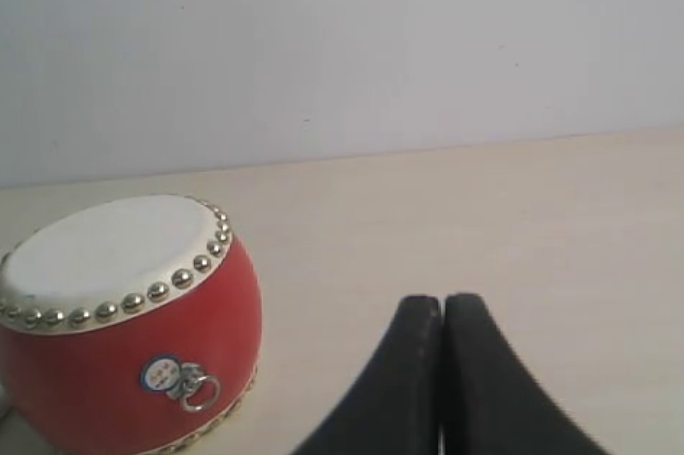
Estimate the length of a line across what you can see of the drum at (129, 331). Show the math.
Real size ≈ 14.3 cm
Edges: (84, 210), (173, 451)
Apparent size = sqrt((173 - 84)^2 + (451 - 210)^2) = 257 px
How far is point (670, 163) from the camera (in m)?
0.639
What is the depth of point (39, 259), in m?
0.371
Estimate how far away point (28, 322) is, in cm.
33.6
